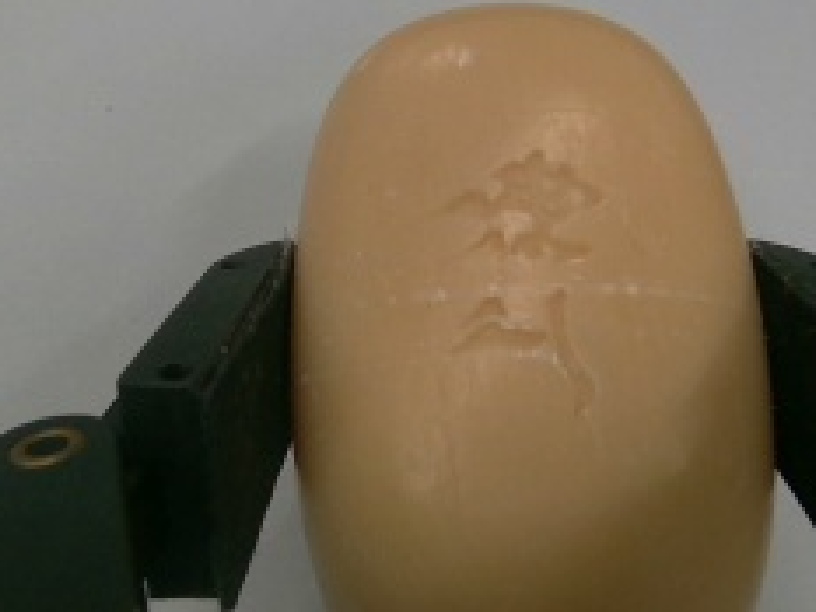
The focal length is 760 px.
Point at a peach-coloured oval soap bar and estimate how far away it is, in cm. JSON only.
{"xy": [534, 424], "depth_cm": 7.7}
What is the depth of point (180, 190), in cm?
15.3
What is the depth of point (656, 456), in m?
0.078
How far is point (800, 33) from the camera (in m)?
0.177
